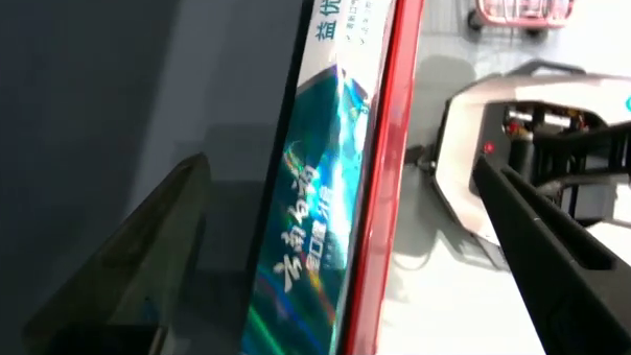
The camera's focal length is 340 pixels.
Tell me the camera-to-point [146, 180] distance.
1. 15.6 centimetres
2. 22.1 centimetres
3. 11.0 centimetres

2

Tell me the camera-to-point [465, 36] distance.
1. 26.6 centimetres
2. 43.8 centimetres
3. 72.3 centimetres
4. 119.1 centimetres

4

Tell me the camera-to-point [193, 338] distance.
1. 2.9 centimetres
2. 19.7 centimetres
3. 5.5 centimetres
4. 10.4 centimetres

2

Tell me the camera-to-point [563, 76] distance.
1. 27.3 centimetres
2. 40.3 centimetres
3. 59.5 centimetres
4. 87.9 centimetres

4

